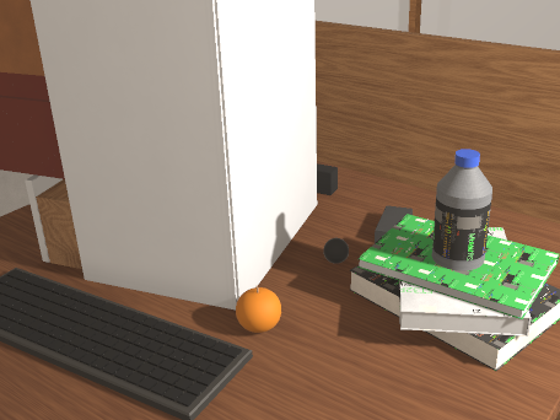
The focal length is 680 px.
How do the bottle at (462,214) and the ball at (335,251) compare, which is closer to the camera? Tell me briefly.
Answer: It looks like the bottle is nearer.
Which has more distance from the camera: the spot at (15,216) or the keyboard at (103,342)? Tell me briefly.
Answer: The spot at (15,216) is the more distant one.
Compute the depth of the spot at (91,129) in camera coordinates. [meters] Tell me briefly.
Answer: About 0.918 m from the camera.
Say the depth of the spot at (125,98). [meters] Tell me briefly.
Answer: Maybe 0.875 m.
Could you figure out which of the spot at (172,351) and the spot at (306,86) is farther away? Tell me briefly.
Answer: The spot at (306,86) sits farther back.
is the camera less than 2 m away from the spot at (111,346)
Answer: yes
